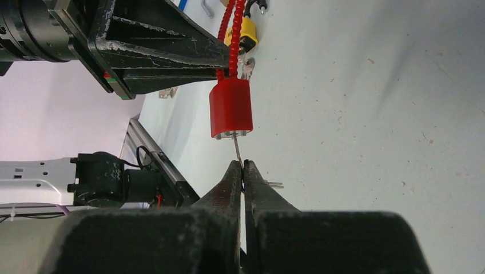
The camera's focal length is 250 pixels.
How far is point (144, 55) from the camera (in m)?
0.15
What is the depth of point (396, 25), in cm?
20.2
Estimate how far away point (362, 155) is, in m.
0.21
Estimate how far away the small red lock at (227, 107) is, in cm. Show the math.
True span ≈ 2.3 cm
Endpoints: (210, 109), (250, 106)
Apparent span = √((250 − 210)² + (109 − 106)²) = 40 px
Distance from the camera = focal length × true span ÷ apparent span = 250 × 2.3 ÷ 40 = 14.4 cm
